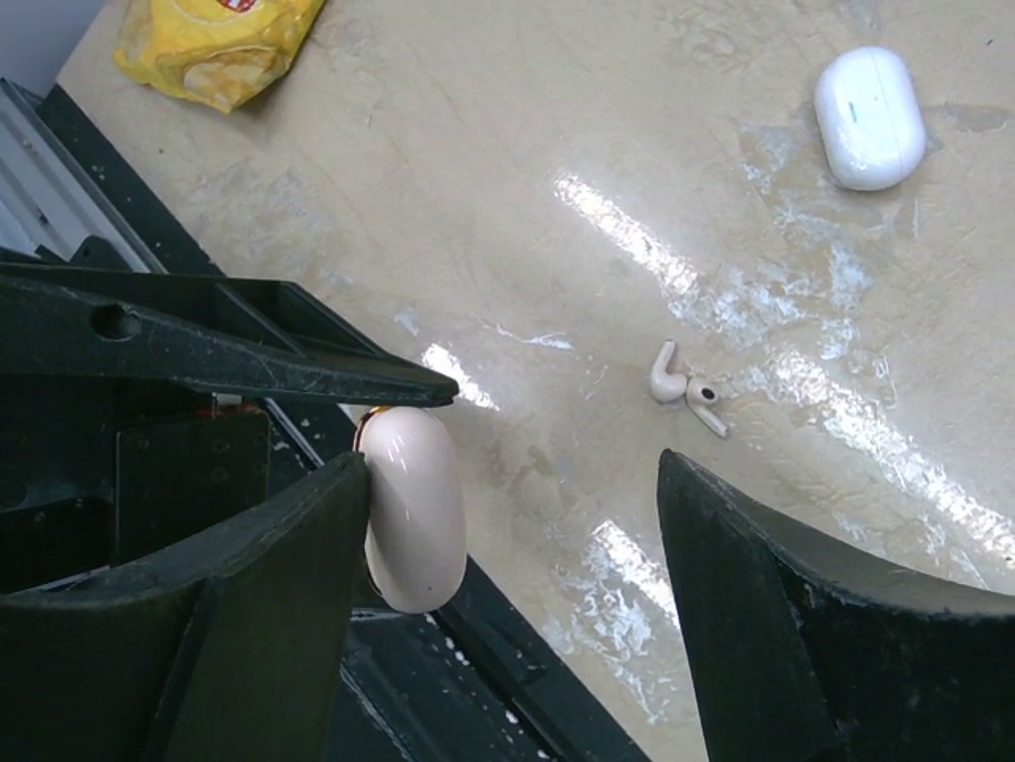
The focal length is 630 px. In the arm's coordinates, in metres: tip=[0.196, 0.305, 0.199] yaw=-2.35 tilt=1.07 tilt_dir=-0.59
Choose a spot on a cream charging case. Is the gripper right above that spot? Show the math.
Cream charging case: pixel (865, 99)
Spot straight below the gripper: (639, 479)
Offset right in the picture ≈ 0.113 m
Offset up in the picture ≈ 0.168 m
Picture right, in the arm's axes = (cos(yaw), sin(yaw)) = (cos(-2.35), sin(-2.35)) = (-0.703, -0.711)
Picture up, in the arm's axes = (-sin(yaw), cos(yaw)) = (0.711, -0.703)
Move = offset right × picture right + offset up × picture up = 0.113 × (-0.703, -0.711) + 0.168 × (0.711, -0.703) = (0.040, -0.198) m
Goal = tip + move = (0.196, 0.305) + (0.040, -0.198) = (0.236, 0.107) m
Length of the move = √(0.040² + (-0.198)²) = 0.202 m
Lined up (within 0.02 m)? 0.202 ≥ 0.02, so no
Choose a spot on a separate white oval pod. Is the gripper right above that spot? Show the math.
Separate white oval pod: pixel (417, 504)
Spot straight below the gripper: (639, 479)
Offset right in the picture ≈ -0.023 m
Offset up in the picture ≈ -0.008 m
Picture right, in the arm's axes = (cos(yaw), sin(yaw)) = (cos(-2.35), sin(-2.35)) = (-0.703, -0.711)
Picture up, in the arm's axes = (-sin(yaw), cos(yaw)) = (0.711, -0.703)
Move = offset right × picture right + offset up × picture up = -0.023 × (-0.703, -0.711) + (-0.008) × (0.711, -0.703) = (0.010, 0.022) m
Goal = tip + move = (0.196, 0.305) + (0.010, 0.022) = (0.206, 0.327) m
Length of the move = √(0.010² + 0.022²) = 0.024 m
Lined up (within 0.02 m)? 0.024 ≥ 0.02, so no
